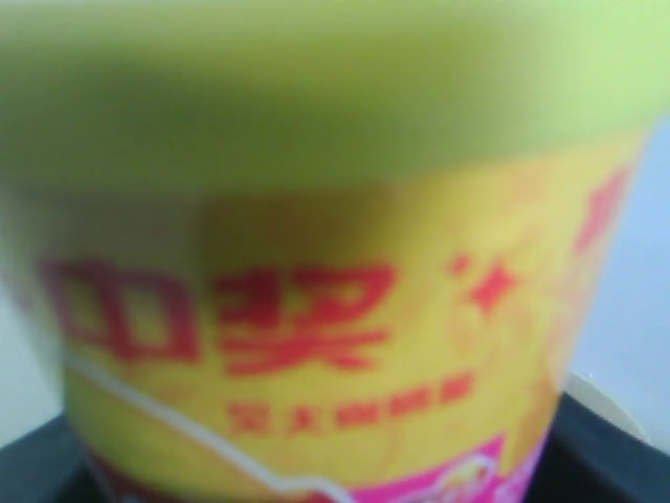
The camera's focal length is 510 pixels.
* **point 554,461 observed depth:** 7cm.
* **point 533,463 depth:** 7cm.
